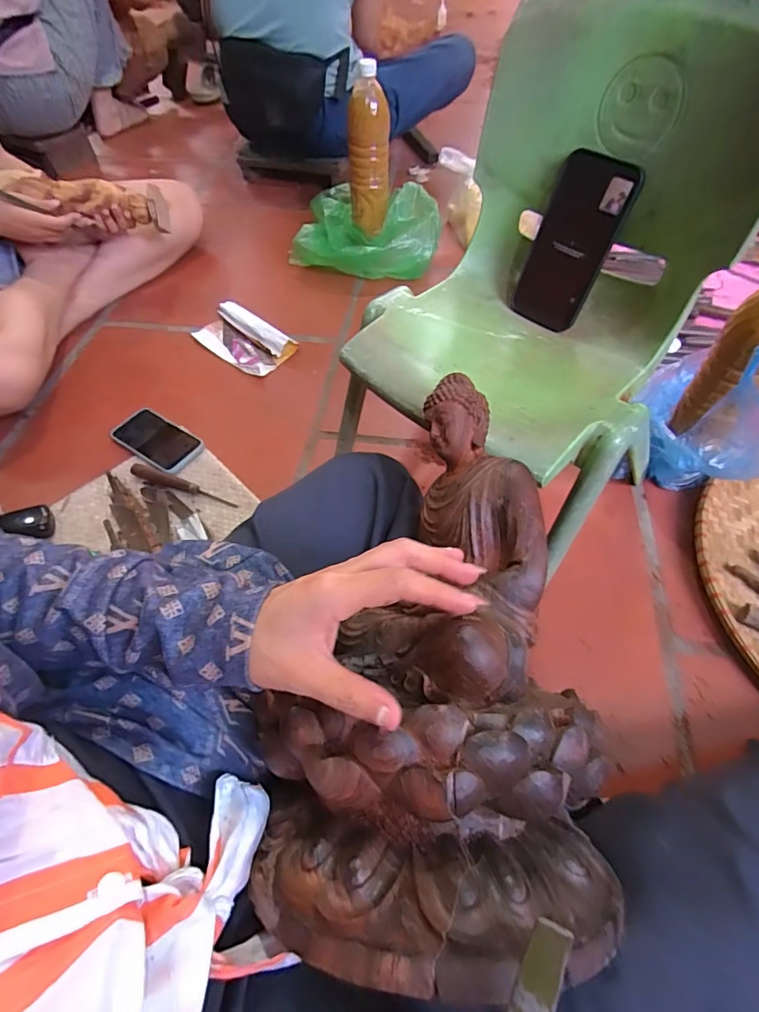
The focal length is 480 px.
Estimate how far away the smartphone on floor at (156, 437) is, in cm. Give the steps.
Endpoints: (122, 422), (192, 461)
Real size ≈ 13.1 cm
Apparent size = sqrt((192 - 122)^2 + (461 - 422)^2) = 80 px
Distance = focal length * real size / apparent size = 480 * 13.1 / 80 = 78.6 cm
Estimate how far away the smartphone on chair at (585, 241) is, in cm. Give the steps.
Endpoints: (609, 156), (538, 326)
Real size ≈ 20.2 cm
Apparent size = sqrt((609 - 538)^2 + (326 - 156)^2) = 184 px
Distance = focal length * real size / apparent size = 480 * 20.2 / 184 = 52.7 cm
